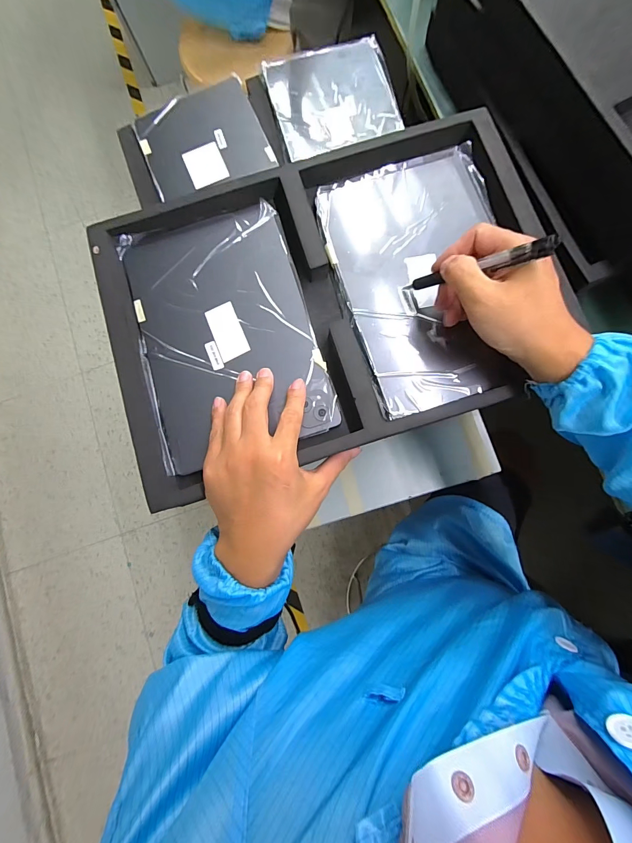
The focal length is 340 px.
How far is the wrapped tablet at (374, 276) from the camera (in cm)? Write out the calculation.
Opposite edges: (391, 163), (461, 408)
Actual span across the view ≈ 25.9 cm
Apparent span = √((461 − 391)² + (408 − 163)²) = 255 px
Depth = focal length × actual span ÷ apparent span = 340 × 25.9 ÷ 255 = 34.5 cm
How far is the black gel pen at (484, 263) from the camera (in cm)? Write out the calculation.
Opposite edges: (406, 288), (559, 240)
Actual span across the view ≈ 13.5 cm
Apparent span = √((559 − 406)² + (288 − 240)²) = 160 px
Depth = focal length × actual span ÷ apparent span = 340 × 13.5 ÷ 160 = 28.7 cm
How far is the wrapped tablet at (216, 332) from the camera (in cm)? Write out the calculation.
Opposite edges: (136, 234), (198, 472)
Actual span across the view ≈ 24.8 cm
Apparent span = √((198 − 136)² + (472 − 234)²) = 246 px
Depth = focal length × actual span ÷ apparent span = 340 × 24.8 ÷ 246 = 34.3 cm
